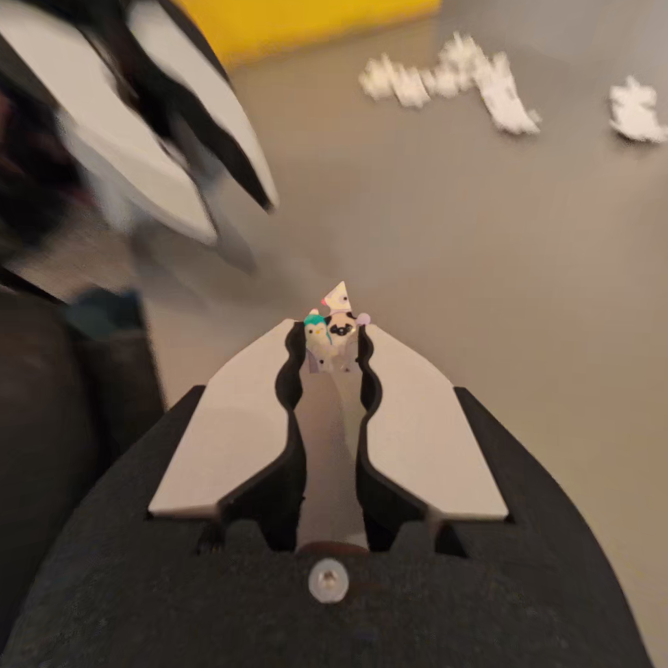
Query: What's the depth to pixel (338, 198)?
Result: 25.1 cm
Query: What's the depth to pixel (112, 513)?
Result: 5.9 cm
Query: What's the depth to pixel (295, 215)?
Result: 24.8 cm
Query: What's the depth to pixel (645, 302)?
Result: 20.0 cm
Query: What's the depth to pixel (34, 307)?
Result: 23.5 cm
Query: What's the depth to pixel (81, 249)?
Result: 114.3 cm
